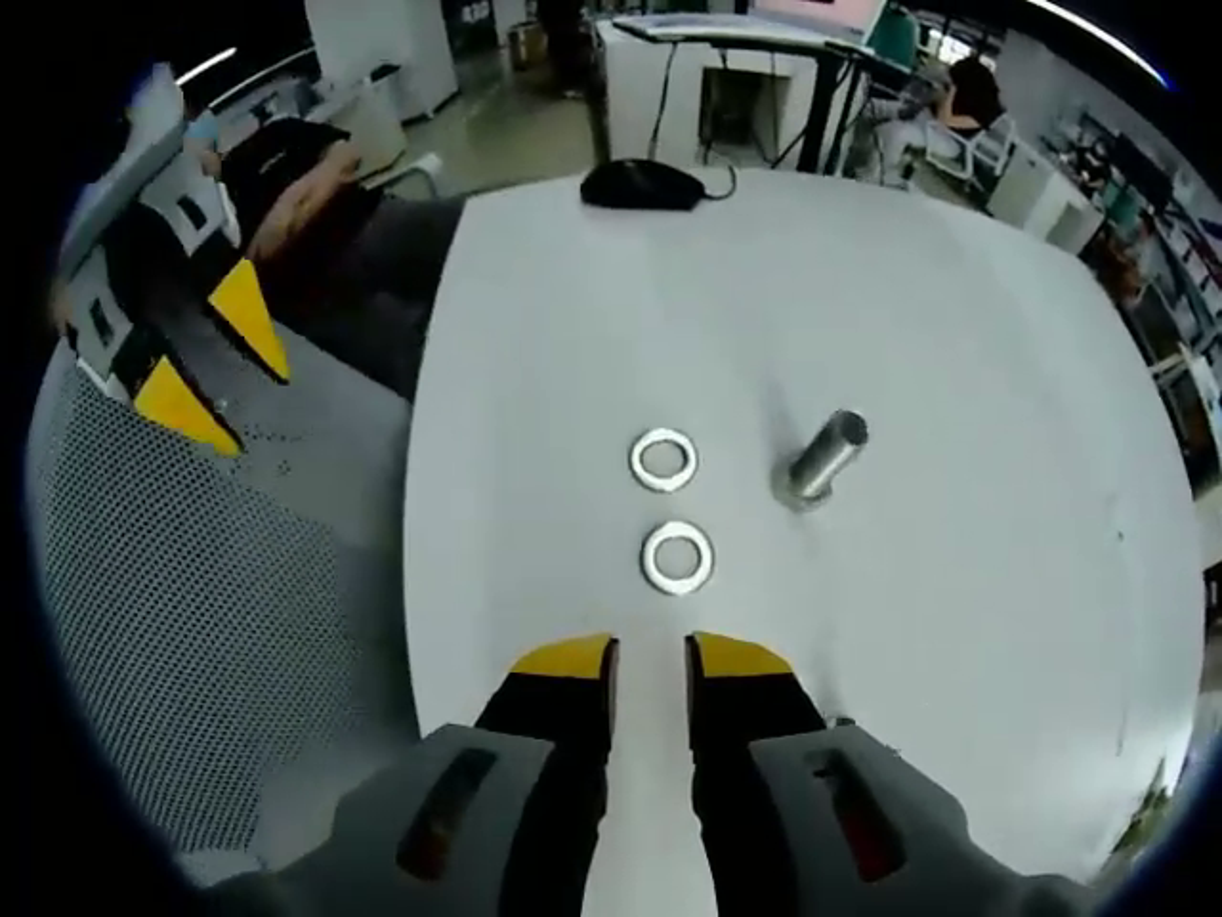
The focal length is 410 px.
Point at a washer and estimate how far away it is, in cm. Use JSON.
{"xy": [673, 530], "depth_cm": 19.6}
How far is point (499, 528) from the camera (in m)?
0.200
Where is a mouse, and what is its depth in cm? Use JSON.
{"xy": [621, 182], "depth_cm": 29.5}
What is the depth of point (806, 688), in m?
0.162
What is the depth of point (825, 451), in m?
0.155
